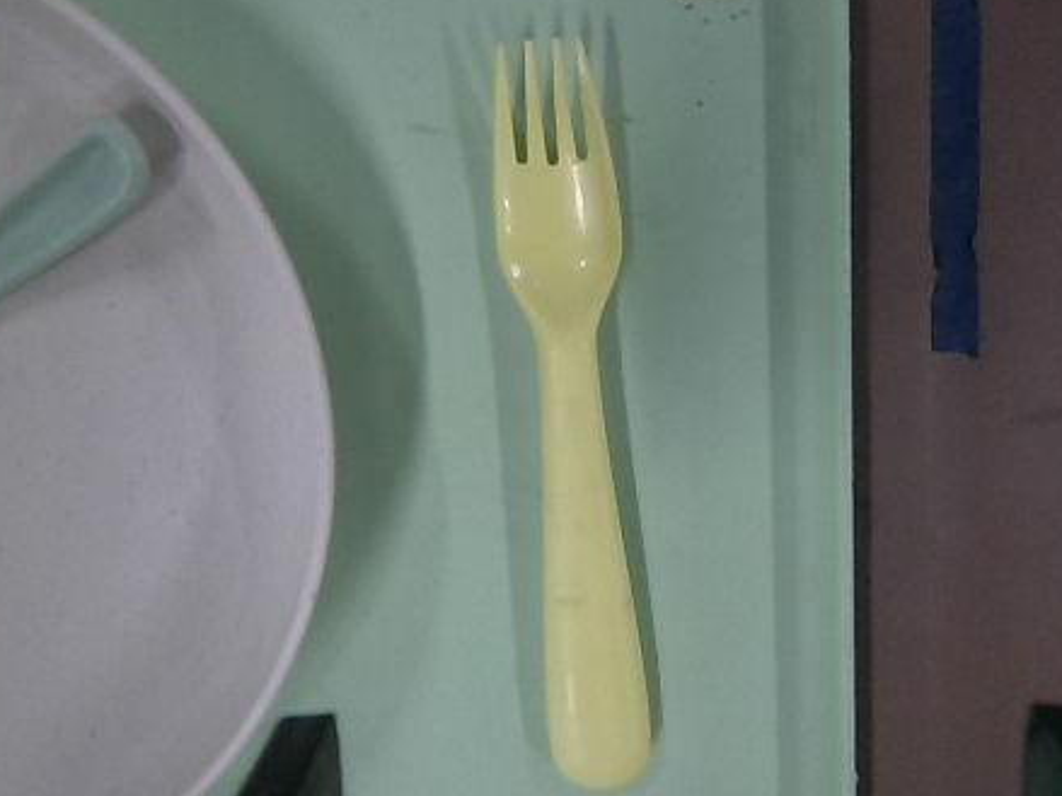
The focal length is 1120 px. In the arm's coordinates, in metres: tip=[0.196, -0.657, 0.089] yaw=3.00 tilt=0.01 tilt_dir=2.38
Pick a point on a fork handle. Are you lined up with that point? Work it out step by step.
Fork handle: at (596, 683)
Spot straight below the gripper: (646, 563)
Gap right in the image: about -0.011 m
Gap up in the image: about -0.026 m
Image right, in the arm's axes = (cos(yaw), sin(yaw)) = (cos(3.00), sin(3.00)) = (-0.990, 0.141)
Image up, in the arm's axes = (-sin(yaw), cos(yaw)) = (-0.141, -0.990)
Move = gap right * image right + gap up * image up = -0.011 * (-0.990, 0.141) + (-0.026) * (-0.141, -0.990) = (0.015, 0.024) m
Goal = tip + move = (0.196, -0.657) + (0.015, 0.024) = (0.211, -0.633) m
Distance to move = sqrt(0.015^2 + 0.024^2) = 0.028 m
Lined up (within 0.02 m)? 0.028 >= 0.02, so no
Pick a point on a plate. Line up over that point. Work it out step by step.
Plate: at (73, 511)
Spot straight below the gripper: (646, 563)
Gap right in the image: about -0.120 m
Gap up in the image: about 0.015 m
Image right, in the arm's axes = (cos(yaw), sin(yaw)) = (cos(3.00), sin(3.00)) = (-0.990, 0.141)
Image up, in the arm's axes = (-sin(yaw), cos(yaw)) = (-0.141, -0.990)
Move = gap right * image right + gap up * image up = -0.120 * (-0.990, 0.141) + 0.015 * (-0.141, -0.990) = (0.117, -0.032) m
Goal = tip + move = (0.196, -0.657) + (0.117, -0.032) = (0.313, -0.689) m
Distance to move = sqrt(0.117^2 + (-0.032)^2) = 0.121 m
Lined up already (within 0.02 m)? 0.121 >= 0.02, so no
